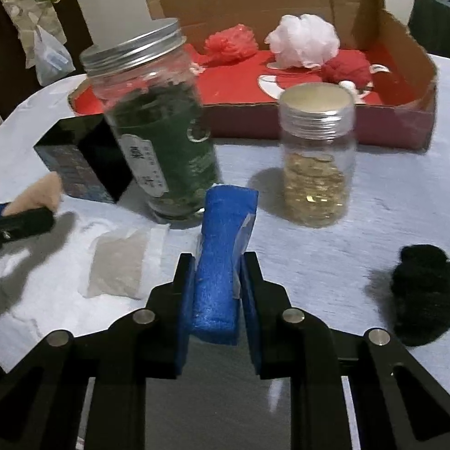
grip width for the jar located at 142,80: 5.0 cm
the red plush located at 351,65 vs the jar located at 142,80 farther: The red plush
